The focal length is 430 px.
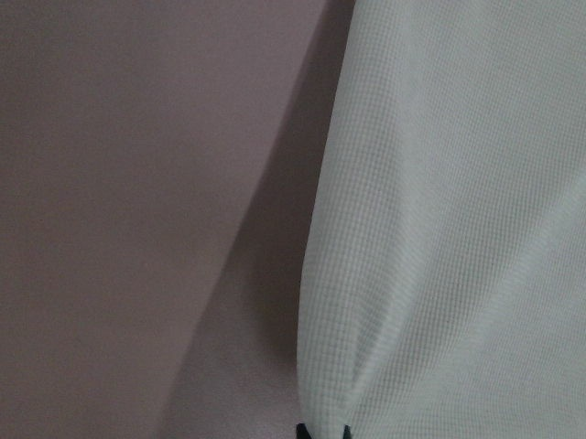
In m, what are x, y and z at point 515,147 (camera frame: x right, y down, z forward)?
(0.116, -0.039, 0.222)

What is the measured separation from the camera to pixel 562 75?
8.99 inches

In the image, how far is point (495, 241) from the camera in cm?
20.9

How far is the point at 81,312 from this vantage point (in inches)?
7.40

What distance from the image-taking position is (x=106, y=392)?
190mm

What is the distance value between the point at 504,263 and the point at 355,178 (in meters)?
0.09

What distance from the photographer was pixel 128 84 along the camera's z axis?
0.627ft

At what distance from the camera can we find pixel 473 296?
19.9cm

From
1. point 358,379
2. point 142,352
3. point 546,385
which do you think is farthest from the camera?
point 546,385

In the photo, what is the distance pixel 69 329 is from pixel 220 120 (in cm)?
11.5

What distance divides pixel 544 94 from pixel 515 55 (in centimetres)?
2.6

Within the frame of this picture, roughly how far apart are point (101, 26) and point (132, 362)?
15.1 cm

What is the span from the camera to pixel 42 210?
185 mm

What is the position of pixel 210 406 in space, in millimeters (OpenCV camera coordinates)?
(-39, 86, 197)

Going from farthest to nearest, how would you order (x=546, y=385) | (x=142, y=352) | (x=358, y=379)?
1. (x=546, y=385)
2. (x=142, y=352)
3. (x=358, y=379)

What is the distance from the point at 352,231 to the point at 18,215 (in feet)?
0.47

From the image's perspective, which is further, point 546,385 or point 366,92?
point 546,385

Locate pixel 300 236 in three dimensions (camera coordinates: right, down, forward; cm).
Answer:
(0.4, 0.7, 20.4)

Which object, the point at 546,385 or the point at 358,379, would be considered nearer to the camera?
the point at 358,379

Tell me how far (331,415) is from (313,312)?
35 mm

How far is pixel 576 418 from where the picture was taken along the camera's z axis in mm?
222

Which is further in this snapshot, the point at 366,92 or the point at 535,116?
the point at 535,116

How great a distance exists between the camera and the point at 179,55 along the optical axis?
0.20 metres
